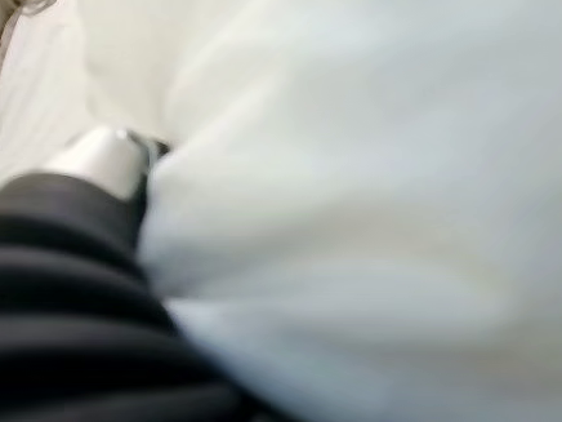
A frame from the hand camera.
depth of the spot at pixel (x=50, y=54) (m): 0.533
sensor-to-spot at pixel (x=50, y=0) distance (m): 0.697
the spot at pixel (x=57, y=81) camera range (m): 0.476
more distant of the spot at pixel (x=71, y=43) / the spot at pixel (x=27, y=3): spot at pixel (x=27, y=3)
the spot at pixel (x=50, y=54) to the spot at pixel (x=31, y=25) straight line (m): 0.202
